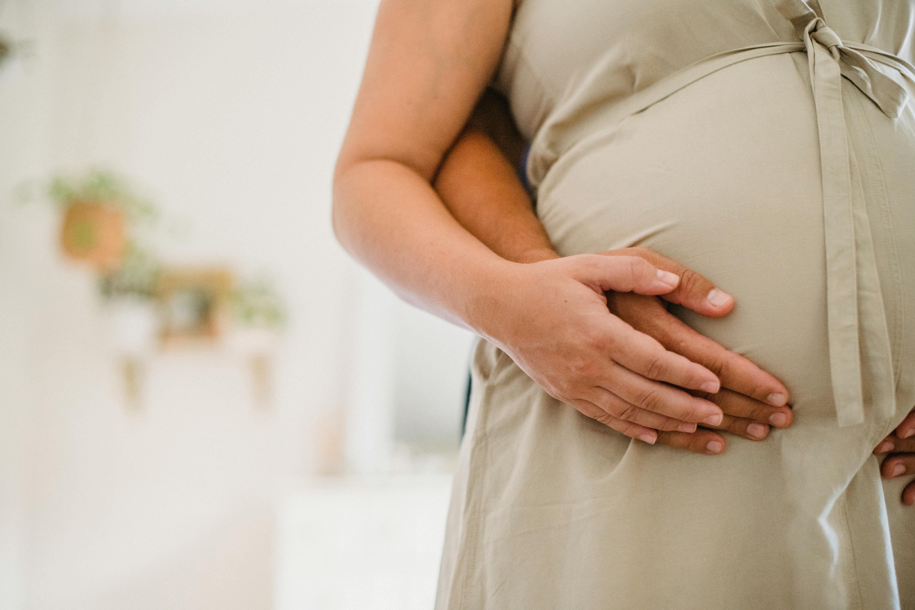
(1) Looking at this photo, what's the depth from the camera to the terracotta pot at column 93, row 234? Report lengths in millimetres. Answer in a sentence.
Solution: The distance from the camera to the terracotta pot at column 93, row 234 is 1606 mm.
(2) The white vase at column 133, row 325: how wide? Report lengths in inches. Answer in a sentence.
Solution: To fit around the white vase at column 133, row 325, the fingers should spread 4 in.
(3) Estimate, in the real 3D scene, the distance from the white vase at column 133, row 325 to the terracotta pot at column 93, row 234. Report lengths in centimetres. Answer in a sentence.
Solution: A straight line from the white vase at column 133, row 325 to the terracotta pot at column 93, row 234 would be 26 cm long.
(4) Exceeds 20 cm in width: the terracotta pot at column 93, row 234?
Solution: no
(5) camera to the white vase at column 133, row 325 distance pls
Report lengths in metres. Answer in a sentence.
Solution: The white vase at column 133, row 325 has a depth from the camera of 1.78 m.
